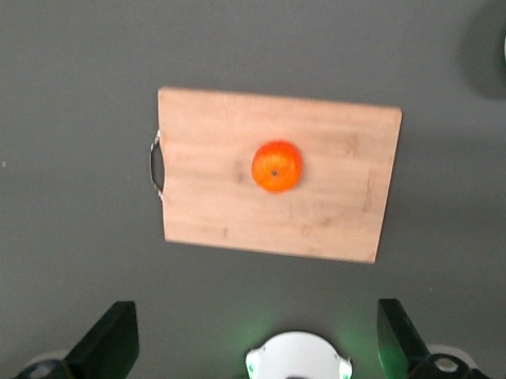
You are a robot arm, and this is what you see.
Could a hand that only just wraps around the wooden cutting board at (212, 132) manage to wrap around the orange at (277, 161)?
yes
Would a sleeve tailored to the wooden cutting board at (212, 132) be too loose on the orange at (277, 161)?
yes
